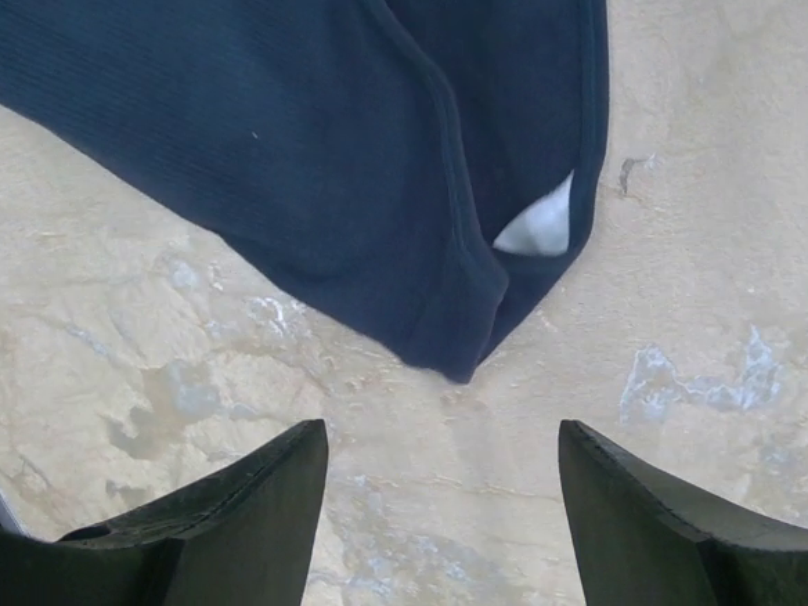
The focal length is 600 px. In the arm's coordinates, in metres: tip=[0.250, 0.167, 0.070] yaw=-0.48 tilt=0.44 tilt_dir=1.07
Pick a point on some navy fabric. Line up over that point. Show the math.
Navy fabric: pixel (339, 93)
Going straight down, the gripper lands at: (439, 334)
Error right in the image ≈ -0.029 m
Error up in the image ≈ 0.080 m
Image right, in the arm's axes = (cos(yaw), sin(yaw)) = (cos(-0.48), sin(-0.48)) = (0.887, -0.462)
Image up, in the arm's axes = (-sin(yaw), cos(yaw)) = (0.462, 0.887)
Move = error right * image right + error up * image up = -0.029 * (0.887, -0.462) + 0.080 * (0.462, 0.887) = (0.011, 0.084) m
Target = tip + move = (0.250, 0.167) + (0.011, 0.084) = (0.261, 0.251) m
Length of the move = sqrt(0.011^2 + 0.084^2) = 0.085 m
Lined up before moving (within 0.02 m)? 0.085 >= 0.02, so no
